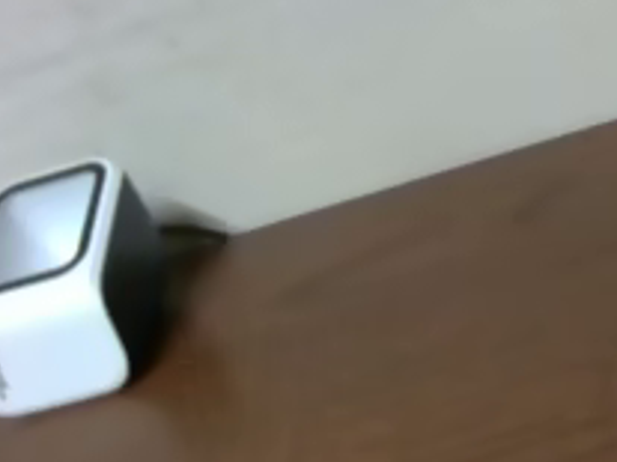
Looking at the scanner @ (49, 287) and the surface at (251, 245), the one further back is the surface at (251, 245).
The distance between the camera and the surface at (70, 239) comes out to 54.4 cm.
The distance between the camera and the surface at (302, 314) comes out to 52.6 cm.
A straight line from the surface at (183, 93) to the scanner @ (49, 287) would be 15.4 cm long.
